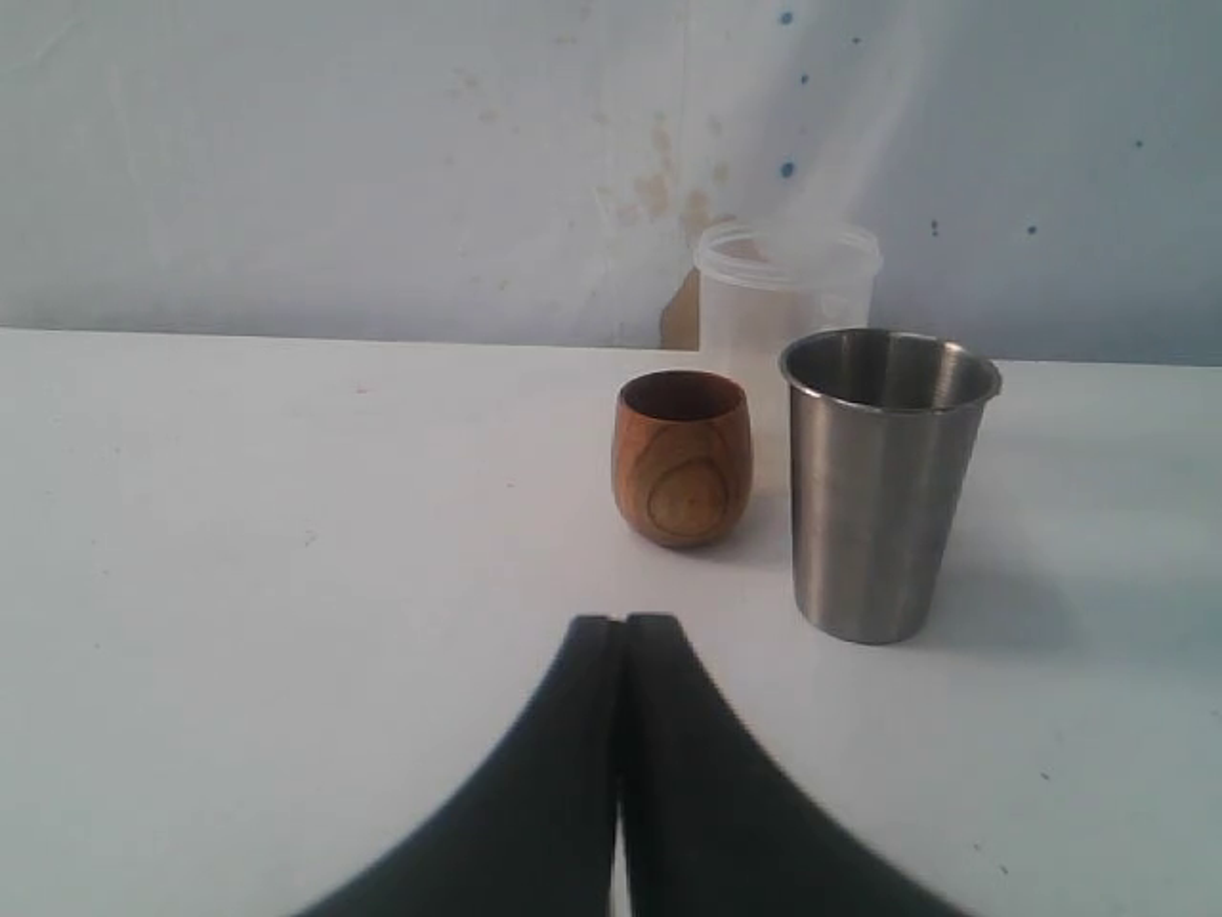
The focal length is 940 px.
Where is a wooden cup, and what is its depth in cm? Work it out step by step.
Position in the image: (680, 453)
Endpoints: (682, 371), (682, 547)
Span in pixels = 547 - 371 = 176 px
Physical span ≈ 9.4 cm
Depth = focal length × physical span / span in pixels = 940 × 9.4 / 176 = 50.2 cm
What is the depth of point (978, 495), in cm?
54.8
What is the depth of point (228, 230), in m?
0.790
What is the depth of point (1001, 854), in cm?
32.5
